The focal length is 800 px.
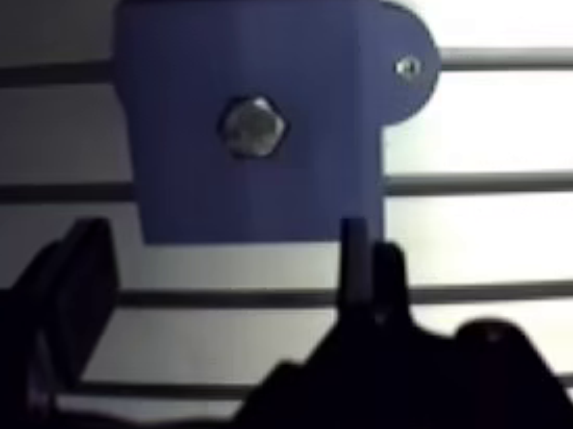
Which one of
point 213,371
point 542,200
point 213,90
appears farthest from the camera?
point 213,371

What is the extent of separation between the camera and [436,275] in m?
0.321

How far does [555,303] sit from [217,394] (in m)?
0.156

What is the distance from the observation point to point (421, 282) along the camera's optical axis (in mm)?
323

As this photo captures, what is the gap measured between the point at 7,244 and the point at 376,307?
0.243m

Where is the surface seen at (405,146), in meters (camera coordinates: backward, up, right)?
(-0.298, 0.025, 0.045)

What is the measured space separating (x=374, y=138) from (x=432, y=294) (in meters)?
0.127

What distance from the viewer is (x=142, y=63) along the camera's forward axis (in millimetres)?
220

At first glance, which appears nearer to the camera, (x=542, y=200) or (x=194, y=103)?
(x=194, y=103)

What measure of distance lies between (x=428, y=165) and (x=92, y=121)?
0.430ft

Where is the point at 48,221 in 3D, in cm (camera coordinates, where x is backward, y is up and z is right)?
(-32.7, -0.4, -10.0)

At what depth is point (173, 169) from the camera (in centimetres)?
23.3

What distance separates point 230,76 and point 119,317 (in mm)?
160

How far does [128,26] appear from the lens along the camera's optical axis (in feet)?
0.707

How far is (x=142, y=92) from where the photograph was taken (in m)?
0.224

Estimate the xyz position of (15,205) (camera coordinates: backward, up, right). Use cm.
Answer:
(-32.5, 0.3, -11.5)

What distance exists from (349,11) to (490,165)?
11.4cm

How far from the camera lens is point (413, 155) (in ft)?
0.984

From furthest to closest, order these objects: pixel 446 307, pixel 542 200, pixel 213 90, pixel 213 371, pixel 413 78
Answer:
pixel 213 371 > pixel 446 307 > pixel 542 200 > pixel 413 78 > pixel 213 90

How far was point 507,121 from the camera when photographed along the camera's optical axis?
0.291m

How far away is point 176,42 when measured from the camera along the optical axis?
8.52 inches

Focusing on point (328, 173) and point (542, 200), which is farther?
point (542, 200)
